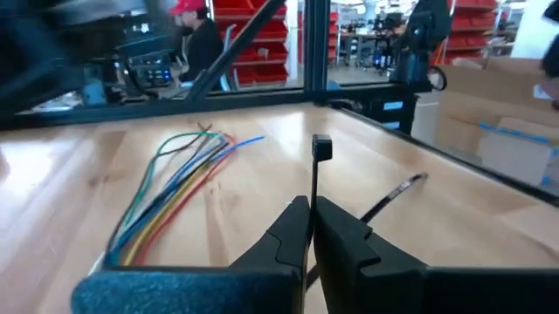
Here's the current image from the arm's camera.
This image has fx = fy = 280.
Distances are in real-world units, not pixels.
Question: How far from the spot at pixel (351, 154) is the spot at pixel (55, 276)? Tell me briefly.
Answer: ~25.5cm

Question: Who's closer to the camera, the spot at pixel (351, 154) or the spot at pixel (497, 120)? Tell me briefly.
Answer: That's the spot at pixel (351, 154).

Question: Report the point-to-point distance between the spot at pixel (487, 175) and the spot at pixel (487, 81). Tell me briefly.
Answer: The distance is about 263.2cm.

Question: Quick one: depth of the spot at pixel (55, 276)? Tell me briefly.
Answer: Roughly 14.8cm from the viewpoint.

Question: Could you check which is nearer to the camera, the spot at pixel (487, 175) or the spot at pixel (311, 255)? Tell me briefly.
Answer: I'd say the spot at pixel (311, 255).

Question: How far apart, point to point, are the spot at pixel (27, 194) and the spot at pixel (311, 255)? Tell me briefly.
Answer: 23.6cm

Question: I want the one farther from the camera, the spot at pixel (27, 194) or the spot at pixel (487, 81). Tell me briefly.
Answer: I'd go with the spot at pixel (487, 81).

